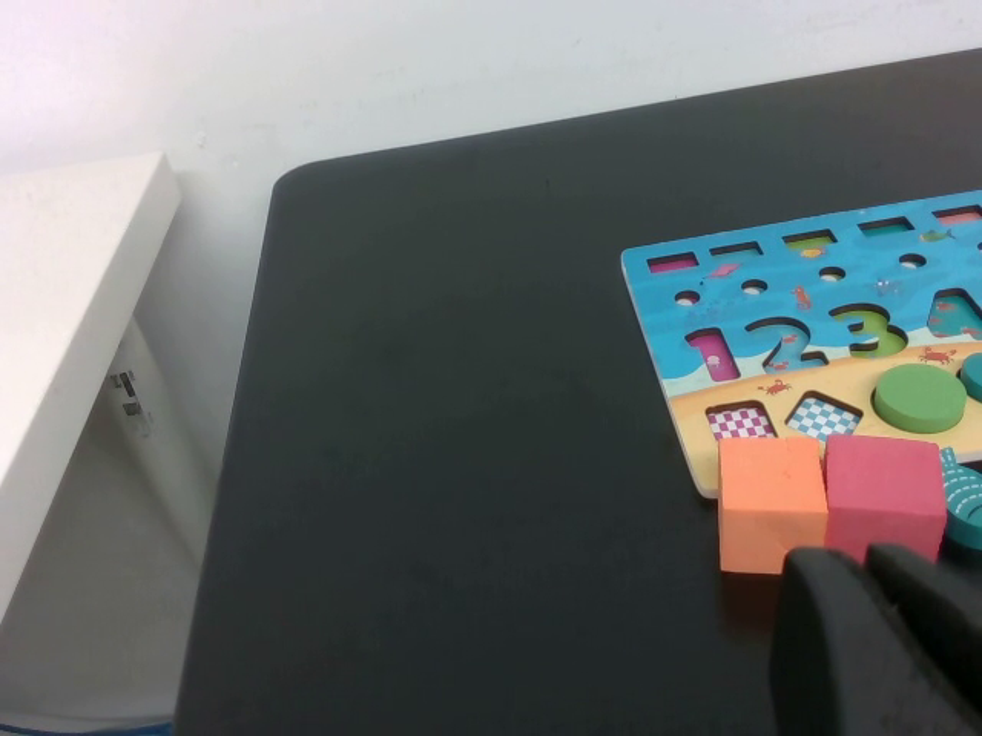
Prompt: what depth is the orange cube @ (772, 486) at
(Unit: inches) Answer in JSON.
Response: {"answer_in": 13}

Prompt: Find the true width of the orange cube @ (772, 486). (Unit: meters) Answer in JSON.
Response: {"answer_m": 0.03}

